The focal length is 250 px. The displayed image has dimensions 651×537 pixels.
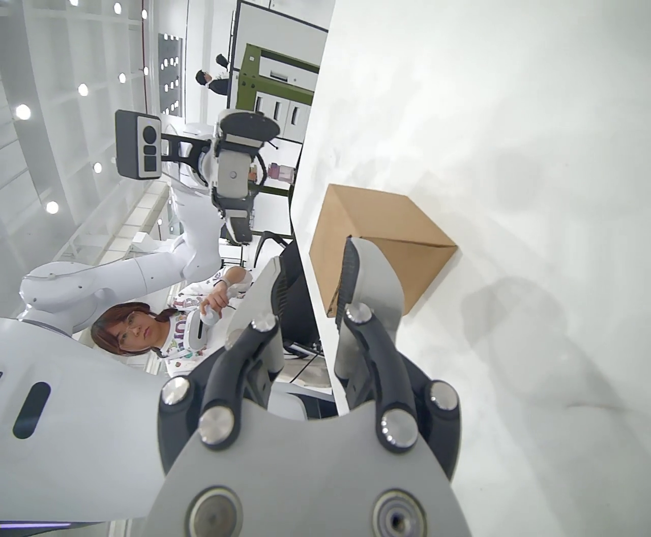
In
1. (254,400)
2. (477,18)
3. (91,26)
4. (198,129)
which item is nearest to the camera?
(254,400)

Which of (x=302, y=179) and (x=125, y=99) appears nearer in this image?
(x=302, y=179)

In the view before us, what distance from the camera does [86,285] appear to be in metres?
0.446

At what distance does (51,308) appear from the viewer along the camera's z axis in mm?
401

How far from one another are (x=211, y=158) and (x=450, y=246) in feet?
0.931

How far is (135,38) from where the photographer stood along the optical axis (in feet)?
17.541

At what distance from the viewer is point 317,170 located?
0.494 m

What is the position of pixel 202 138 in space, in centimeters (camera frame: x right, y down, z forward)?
(-16.3, -16.7, 34.1)

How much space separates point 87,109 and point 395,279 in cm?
708.1

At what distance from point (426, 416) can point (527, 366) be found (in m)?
0.108

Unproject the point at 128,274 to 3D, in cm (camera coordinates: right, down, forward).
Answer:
(-39.4, 4.0, 49.6)

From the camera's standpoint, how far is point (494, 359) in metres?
0.142

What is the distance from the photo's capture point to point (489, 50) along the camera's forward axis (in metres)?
0.151

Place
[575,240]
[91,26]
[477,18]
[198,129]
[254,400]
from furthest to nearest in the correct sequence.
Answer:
[91,26] > [198,129] > [477,18] > [575,240] > [254,400]

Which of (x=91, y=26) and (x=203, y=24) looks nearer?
(x=91, y=26)

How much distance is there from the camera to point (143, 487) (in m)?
0.301

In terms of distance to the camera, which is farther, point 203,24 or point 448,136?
point 203,24

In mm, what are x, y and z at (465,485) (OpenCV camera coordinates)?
(103, 160, 150)

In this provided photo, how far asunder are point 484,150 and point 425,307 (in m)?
0.126

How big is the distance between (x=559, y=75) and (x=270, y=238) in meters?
1.082

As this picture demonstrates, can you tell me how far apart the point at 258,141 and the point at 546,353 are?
0.292 metres

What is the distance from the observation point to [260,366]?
3.09 inches

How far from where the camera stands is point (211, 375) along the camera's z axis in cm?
6.8
